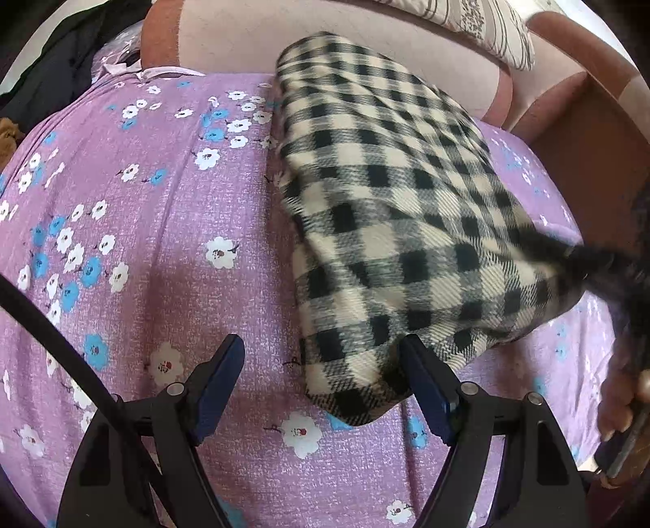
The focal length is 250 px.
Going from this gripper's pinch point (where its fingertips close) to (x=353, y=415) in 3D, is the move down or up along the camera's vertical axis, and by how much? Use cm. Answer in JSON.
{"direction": "down", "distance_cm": 3.0}

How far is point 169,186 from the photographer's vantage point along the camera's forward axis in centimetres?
16.1

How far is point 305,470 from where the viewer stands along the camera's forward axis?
10.7cm

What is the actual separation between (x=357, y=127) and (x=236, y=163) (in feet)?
0.350

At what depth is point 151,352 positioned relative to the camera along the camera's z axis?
4.51 inches

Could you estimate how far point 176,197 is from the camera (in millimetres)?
160

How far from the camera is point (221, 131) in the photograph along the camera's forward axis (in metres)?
0.200

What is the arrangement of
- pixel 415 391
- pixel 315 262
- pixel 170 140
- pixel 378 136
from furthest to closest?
pixel 170 140
pixel 378 136
pixel 315 262
pixel 415 391

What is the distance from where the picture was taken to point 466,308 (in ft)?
0.348

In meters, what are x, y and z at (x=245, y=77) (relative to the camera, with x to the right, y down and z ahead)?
(-0.114, -0.283, 0.270)

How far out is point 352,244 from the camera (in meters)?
0.111

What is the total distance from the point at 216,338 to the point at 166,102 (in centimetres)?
29.3

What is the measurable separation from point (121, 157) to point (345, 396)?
0.270 meters

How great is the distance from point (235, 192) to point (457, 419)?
0.189m

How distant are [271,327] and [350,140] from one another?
0.387ft

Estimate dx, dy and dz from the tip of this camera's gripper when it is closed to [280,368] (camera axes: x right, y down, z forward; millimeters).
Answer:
(-24, 20, 1)

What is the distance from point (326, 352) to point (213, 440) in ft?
0.276

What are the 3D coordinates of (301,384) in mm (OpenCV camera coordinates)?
(-12, 64, 130)

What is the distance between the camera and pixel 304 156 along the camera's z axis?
130 mm

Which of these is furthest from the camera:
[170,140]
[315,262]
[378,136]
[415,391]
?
[170,140]

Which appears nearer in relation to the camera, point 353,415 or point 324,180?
point 353,415

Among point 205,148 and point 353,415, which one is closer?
point 353,415

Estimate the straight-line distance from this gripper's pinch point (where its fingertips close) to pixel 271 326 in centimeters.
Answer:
3.1

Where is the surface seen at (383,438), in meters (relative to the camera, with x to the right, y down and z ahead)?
(0.036, 0.101, 0.123)

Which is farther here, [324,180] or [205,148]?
[205,148]

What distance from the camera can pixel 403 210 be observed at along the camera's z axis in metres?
0.117

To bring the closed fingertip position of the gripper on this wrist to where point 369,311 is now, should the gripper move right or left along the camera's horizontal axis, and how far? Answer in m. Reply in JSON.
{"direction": "right", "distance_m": 0.020}
